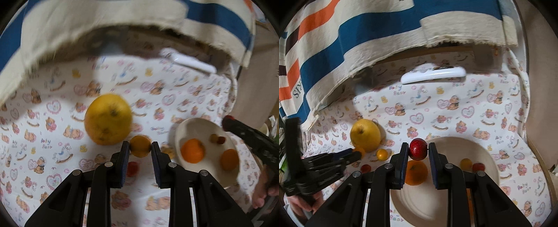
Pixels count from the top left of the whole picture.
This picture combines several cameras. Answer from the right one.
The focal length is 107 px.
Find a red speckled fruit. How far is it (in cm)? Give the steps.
Position in the image: (418, 149)
Opposite edges: (417, 160), (419, 137)
Size in pixels = √((419 − 417)² + (160 − 137)²) = 23 px
True size ≈ 2.7 cm
Depth = focal length × true size ÷ size in pixels = 107 × 2.7 ÷ 23 = 12.6 cm
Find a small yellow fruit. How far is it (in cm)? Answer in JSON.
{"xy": [466, 163], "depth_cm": 17.2}
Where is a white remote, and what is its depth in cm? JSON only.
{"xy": [432, 75], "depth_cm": 20.1}
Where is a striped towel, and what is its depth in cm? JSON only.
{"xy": [366, 35], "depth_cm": 13.1}
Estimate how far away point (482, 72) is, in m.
0.21
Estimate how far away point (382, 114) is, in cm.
27.7
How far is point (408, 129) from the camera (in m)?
0.29
